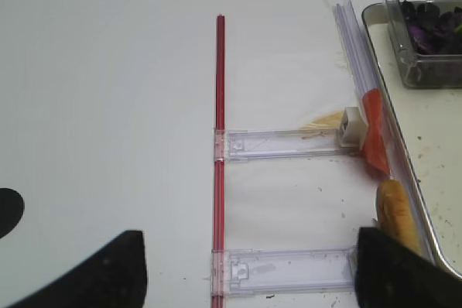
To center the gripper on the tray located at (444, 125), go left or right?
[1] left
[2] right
[2]
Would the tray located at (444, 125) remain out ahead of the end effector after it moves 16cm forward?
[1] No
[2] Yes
[2]
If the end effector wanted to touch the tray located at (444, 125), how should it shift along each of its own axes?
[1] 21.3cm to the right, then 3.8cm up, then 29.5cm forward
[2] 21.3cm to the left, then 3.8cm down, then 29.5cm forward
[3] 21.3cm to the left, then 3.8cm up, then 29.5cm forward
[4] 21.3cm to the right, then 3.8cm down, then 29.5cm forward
[4]
